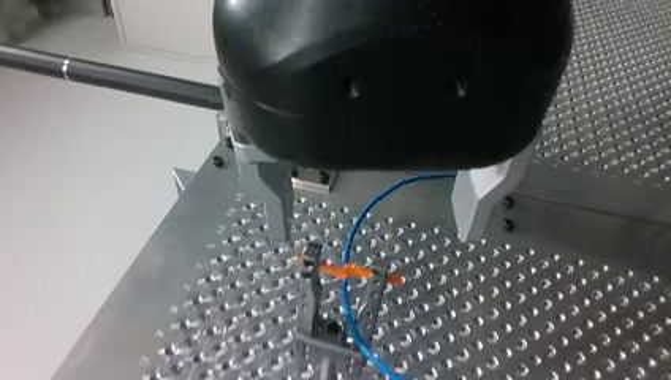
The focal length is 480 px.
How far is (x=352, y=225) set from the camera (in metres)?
0.405

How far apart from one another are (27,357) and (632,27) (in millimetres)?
1338

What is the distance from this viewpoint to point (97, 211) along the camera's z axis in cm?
134.6

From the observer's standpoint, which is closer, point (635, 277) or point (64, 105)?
point (635, 277)

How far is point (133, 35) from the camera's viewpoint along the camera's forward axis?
1868 mm

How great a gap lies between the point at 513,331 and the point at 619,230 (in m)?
0.162

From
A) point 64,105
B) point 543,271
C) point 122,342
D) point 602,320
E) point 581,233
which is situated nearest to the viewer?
point 122,342

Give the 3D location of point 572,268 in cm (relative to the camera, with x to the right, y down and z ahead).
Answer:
(18.9, 5.2, 39.4)

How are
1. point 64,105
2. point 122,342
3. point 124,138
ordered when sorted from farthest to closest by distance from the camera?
point 64,105 > point 124,138 > point 122,342

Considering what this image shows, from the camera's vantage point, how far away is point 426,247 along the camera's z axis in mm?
398

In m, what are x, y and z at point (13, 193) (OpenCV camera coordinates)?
(-0.933, -0.031, 1.373)

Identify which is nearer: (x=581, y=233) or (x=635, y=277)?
(x=635, y=277)

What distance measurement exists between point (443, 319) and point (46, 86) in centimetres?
184.5

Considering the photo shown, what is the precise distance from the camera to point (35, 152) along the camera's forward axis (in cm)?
148.5

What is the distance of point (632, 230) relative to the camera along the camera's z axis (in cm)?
43.0

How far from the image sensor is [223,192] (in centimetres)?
42.9

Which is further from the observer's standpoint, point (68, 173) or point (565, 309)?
point (68, 173)

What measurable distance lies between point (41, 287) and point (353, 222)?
3.583 ft

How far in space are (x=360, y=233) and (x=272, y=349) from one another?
0.416 feet

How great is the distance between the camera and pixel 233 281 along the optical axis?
36.2 centimetres

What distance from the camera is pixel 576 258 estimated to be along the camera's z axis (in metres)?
0.401

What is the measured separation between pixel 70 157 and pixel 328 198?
1.335 metres

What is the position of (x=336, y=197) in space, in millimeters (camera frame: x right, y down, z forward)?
(-4, -7, 434)
